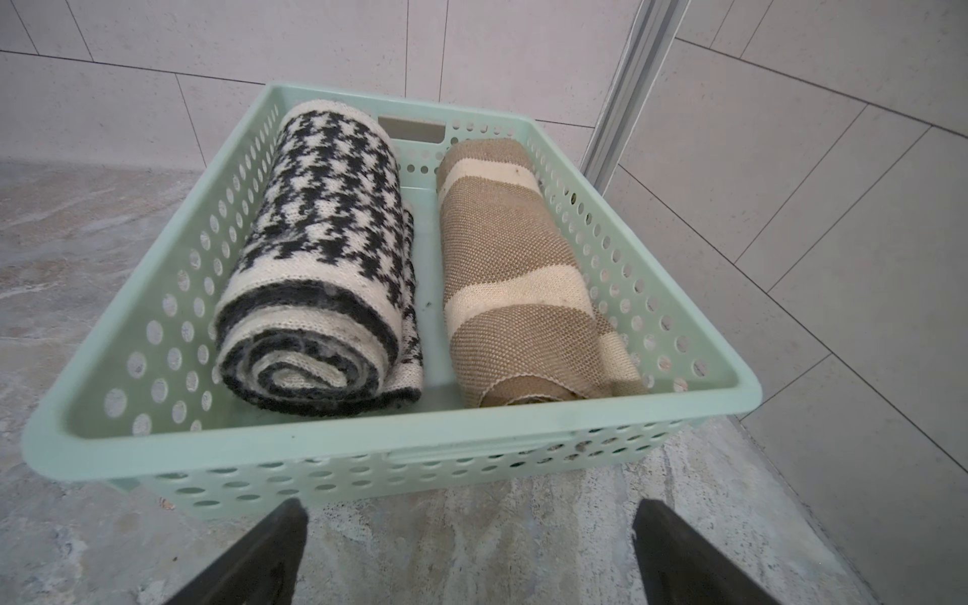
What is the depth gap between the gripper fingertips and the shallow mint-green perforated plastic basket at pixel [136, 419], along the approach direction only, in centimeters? Around 3.1 centimeters.
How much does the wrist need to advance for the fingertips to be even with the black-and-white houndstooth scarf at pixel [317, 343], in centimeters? Around 6.4 centimeters.
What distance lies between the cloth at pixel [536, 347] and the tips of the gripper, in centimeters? Around 8.6 centimeters.
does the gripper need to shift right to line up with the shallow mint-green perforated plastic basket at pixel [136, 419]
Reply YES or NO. NO.
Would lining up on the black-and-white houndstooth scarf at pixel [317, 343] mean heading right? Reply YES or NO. NO.
